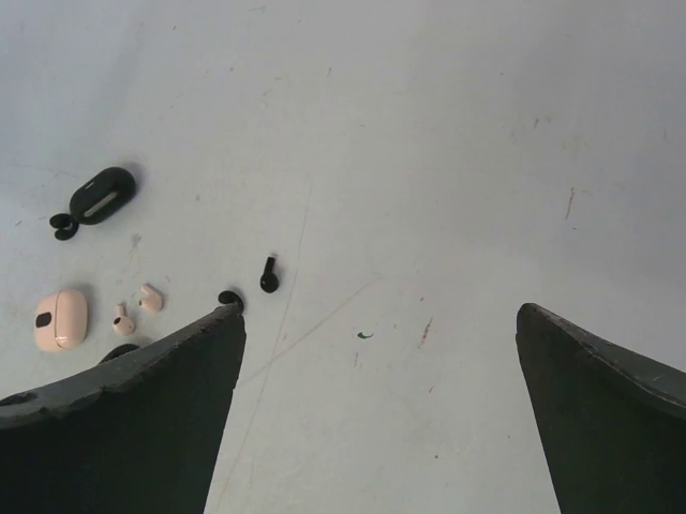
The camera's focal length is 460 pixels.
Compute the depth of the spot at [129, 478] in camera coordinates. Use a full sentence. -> Measured from the camera, the spot at [129, 478] is 0.086 metres away.
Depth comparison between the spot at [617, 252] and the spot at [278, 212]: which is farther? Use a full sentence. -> Of the spot at [617, 252] and the spot at [278, 212], the one sitting further away is the spot at [278, 212].
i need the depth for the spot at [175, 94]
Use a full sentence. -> The photo places the spot at [175, 94] at a depth of 0.475 metres.
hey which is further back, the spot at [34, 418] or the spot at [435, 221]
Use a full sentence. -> Between the spot at [435, 221] and the spot at [34, 418], the one that lies farther from the camera is the spot at [435, 221].
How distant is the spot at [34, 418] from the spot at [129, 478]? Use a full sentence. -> The spot at [129, 478] and the spot at [34, 418] sit about 0.025 metres from each other.
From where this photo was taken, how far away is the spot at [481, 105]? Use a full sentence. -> The z-distance from the camera to the spot at [481, 105] is 0.365 metres.
